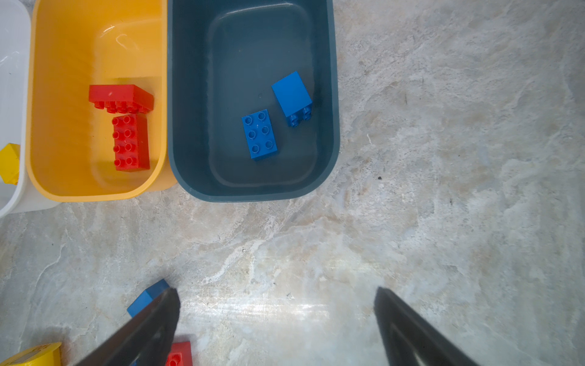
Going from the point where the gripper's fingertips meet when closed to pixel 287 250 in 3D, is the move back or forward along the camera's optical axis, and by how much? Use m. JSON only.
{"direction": "forward", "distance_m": 0.151}

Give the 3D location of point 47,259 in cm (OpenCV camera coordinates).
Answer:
(-32.2, 10.0, 28.5)

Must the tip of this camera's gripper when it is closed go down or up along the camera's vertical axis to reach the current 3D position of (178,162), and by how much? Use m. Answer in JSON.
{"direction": "up", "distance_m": 0.069}

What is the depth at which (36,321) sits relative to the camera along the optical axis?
0.921ft

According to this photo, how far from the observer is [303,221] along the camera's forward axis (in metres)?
0.245

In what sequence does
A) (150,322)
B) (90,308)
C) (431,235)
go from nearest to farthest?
(150,322), (431,235), (90,308)

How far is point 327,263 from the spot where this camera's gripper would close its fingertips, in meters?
0.160

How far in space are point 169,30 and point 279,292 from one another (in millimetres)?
292

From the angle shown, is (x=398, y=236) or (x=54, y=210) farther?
(x=54, y=210)

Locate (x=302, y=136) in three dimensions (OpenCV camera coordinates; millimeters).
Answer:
(28, -52, 248)

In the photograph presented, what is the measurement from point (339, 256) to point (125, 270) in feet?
0.901

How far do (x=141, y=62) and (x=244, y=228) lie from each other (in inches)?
10.06

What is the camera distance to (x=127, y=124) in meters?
0.254

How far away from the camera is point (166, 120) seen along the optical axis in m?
0.202

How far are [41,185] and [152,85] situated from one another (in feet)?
0.531

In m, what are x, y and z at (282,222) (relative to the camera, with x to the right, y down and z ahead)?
(0.004, 0.046, 0.248)

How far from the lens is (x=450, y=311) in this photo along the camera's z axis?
22.0cm

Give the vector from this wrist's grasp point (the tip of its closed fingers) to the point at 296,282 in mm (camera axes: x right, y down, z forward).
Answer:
(22, 60, 148)

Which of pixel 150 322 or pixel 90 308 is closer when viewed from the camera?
pixel 150 322

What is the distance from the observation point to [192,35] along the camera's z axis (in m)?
0.241

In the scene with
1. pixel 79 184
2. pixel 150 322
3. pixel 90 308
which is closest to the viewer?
pixel 150 322

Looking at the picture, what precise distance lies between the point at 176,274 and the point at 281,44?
30.2 cm

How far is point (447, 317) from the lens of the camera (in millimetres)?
220

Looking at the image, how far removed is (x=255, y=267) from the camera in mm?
249

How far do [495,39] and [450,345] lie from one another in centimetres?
32.5

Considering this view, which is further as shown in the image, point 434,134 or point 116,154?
point 116,154

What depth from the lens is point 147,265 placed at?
10.47 inches
